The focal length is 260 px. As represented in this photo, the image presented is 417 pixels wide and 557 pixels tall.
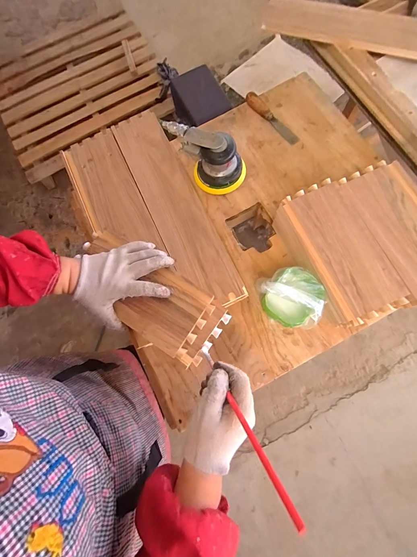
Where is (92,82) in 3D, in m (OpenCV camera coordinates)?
(-0.743, -1.255, 1.647)

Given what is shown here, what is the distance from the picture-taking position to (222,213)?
0.579 meters

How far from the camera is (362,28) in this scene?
0.578m

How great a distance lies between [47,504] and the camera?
0.193 meters

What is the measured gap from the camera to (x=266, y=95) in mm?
645

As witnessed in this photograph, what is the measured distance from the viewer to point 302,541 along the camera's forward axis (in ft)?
3.810

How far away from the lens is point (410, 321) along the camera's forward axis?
51.08 inches

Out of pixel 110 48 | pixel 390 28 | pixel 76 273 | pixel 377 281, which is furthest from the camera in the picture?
pixel 110 48

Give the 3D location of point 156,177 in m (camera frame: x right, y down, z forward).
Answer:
(-0.101, -0.198, 0.504)

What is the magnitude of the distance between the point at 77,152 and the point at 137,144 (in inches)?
5.06

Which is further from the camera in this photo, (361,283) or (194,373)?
(194,373)

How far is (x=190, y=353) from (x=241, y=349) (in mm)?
135

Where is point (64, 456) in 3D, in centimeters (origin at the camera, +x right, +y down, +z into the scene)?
(-13.2, 16.3, 23.5)

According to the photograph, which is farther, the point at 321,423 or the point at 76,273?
the point at 321,423

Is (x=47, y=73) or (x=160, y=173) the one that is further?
(x=47, y=73)

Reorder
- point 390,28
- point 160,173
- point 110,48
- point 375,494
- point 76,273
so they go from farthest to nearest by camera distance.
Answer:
1. point 110,48
2. point 375,494
3. point 390,28
4. point 160,173
5. point 76,273

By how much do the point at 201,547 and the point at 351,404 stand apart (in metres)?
1.227

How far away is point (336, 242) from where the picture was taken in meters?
0.448

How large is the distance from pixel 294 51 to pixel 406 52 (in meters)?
1.475

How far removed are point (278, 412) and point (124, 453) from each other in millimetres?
1027

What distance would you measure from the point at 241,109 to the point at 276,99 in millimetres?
90

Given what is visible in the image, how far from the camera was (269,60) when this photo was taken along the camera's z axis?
5.479 feet

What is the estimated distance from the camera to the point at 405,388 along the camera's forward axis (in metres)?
1.220
